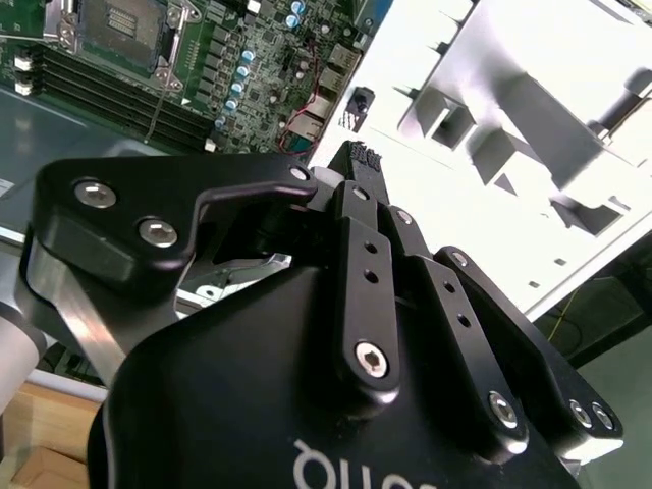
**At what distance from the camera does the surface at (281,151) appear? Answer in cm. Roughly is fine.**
35 cm.

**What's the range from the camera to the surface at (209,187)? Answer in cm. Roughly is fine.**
9 cm.

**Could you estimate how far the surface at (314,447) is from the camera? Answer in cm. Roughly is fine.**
6 cm.

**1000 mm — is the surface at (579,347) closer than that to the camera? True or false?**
False.

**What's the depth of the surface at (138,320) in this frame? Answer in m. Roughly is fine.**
0.07 m.

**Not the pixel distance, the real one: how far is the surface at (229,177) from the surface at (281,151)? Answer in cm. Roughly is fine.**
26 cm.

